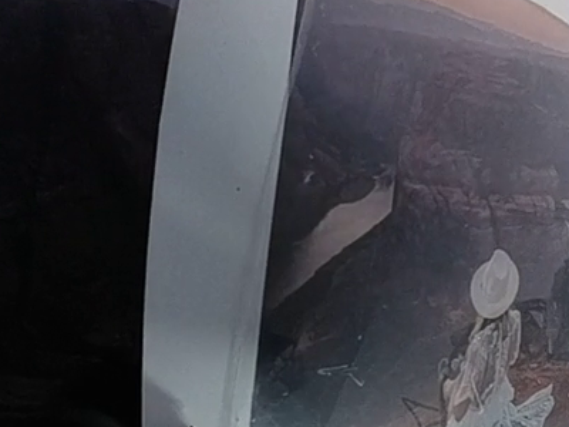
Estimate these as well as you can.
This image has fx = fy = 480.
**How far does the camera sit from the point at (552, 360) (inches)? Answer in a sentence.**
The distance between the lens and the point at (552, 360) is 6.6 inches.

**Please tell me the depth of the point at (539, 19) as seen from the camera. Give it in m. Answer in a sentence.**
Along the camera's viewing axis, the point at (539, 19) is 0.138 meters out.

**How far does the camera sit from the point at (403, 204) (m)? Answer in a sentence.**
Along the camera's viewing axis, the point at (403, 204) is 0.117 meters out.

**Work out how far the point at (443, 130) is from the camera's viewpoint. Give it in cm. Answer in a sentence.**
The point at (443, 130) appears at a camera distance of 12.0 centimeters.

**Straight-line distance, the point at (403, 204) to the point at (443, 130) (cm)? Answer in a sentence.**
distance from the point at (403, 204) to the point at (443, 130) is roughly 2.3 centimeters

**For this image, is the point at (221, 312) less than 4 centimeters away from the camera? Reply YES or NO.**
NO

